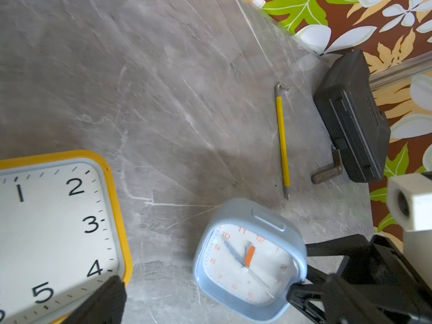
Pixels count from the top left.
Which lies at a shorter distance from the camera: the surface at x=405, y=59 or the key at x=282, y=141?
key at x=282, y=141
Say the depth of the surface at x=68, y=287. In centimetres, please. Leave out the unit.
14.4
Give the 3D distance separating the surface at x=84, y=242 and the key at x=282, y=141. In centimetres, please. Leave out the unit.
29.7
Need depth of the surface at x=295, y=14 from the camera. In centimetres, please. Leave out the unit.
42.9
